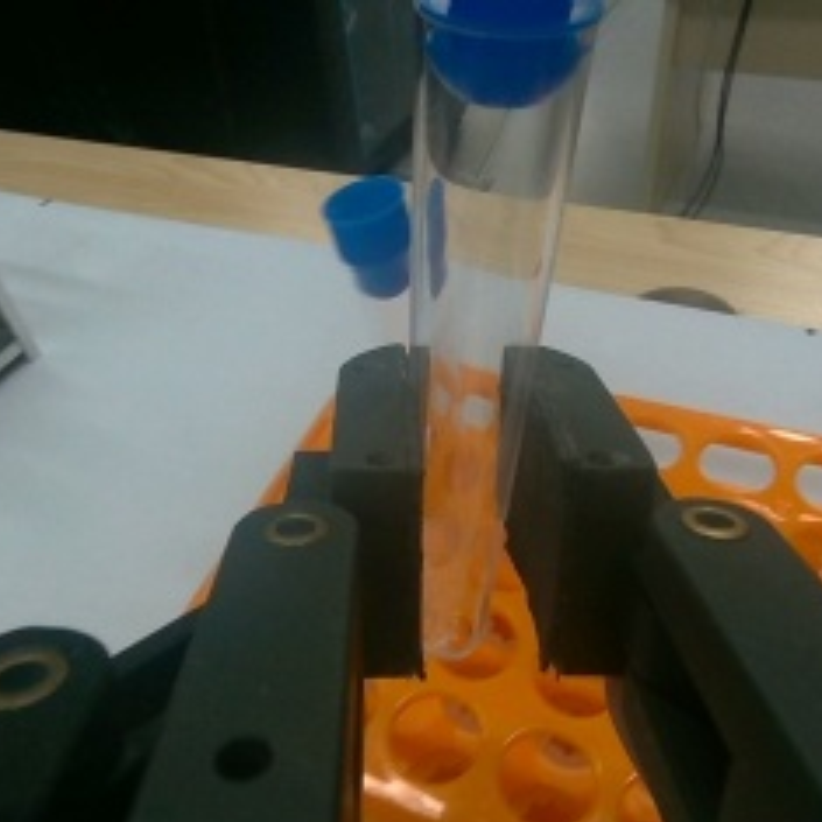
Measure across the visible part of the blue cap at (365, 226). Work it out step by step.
Real size ≈ 2.1 cm
Opposite edges: (365, 180), (365, 292)
Size in the image = 292 − 180 = 112 px
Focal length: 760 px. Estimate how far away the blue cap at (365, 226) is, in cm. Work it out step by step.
Distance from the camera = focal length × real size ÷ size in the image = 760 × 2.1 ÷ 112 = 14.2 cm
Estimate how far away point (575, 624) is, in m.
0.08
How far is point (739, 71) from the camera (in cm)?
131.5
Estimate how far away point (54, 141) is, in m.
0.55
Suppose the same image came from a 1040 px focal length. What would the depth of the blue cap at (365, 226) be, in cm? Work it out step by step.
Distance from the camera = focal length × real size ÷ size in the image = 1040 × 2.1 ÷ 112 = 19.5 cm
